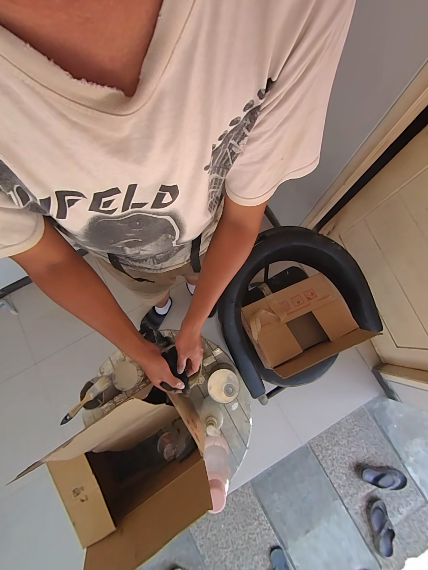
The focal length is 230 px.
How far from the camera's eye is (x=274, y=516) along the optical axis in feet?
4.241

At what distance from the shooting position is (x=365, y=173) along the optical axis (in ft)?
2.911

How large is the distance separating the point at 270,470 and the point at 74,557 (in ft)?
4.357

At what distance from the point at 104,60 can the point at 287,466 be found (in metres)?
1.796

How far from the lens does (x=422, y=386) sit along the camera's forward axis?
1130mm

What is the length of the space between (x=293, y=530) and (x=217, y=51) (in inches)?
77.39

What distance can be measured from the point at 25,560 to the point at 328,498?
70.10 inches

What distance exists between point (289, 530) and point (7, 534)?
1.642 metres

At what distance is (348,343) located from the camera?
777mm

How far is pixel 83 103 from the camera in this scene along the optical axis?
0.157 metres

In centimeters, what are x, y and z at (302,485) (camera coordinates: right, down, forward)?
(52.0, 117.0, 132.0)

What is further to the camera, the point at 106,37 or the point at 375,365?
the point at 375,365

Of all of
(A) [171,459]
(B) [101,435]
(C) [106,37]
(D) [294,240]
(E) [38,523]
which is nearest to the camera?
(C) [106,37]

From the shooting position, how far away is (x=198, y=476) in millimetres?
570

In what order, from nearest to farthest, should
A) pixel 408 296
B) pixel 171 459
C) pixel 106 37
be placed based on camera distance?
1. pixel 106 37
2. pixel 171 459
3. pixel 408 296

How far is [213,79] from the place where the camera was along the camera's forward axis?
0.590 feet

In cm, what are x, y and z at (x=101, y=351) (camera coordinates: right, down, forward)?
(-89.0, 52.5, 178.7)

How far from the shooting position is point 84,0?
127 mm

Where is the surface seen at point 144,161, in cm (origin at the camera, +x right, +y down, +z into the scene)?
(-6.5, -11.6, 21.2)

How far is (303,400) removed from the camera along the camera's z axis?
4.641 feet

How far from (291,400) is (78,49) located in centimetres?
164.3

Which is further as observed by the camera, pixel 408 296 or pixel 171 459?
pixel 408 296

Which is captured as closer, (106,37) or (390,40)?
(106,37)
